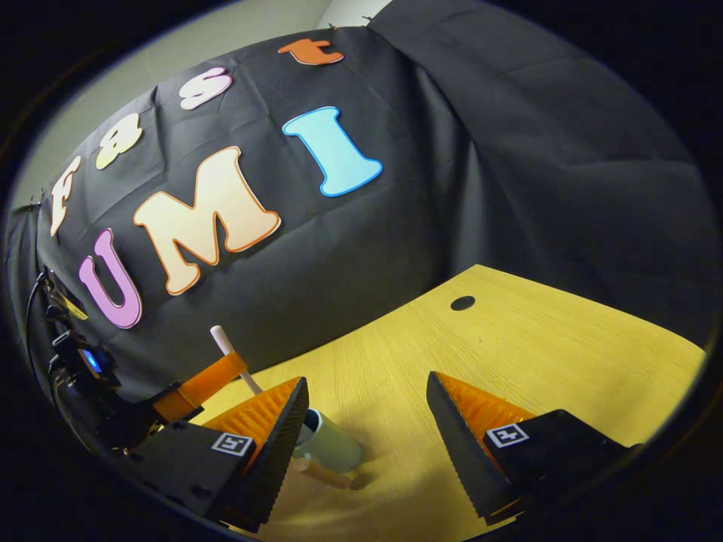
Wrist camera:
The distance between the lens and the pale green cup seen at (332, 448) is 18.6 cm.
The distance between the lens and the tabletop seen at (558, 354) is 20.7 cm.
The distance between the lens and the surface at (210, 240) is 52.3 cm.
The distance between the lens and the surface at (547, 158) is 40.9 cm.
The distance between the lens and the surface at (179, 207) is 48.6 cm.
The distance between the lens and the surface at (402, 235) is 57.8 cm.
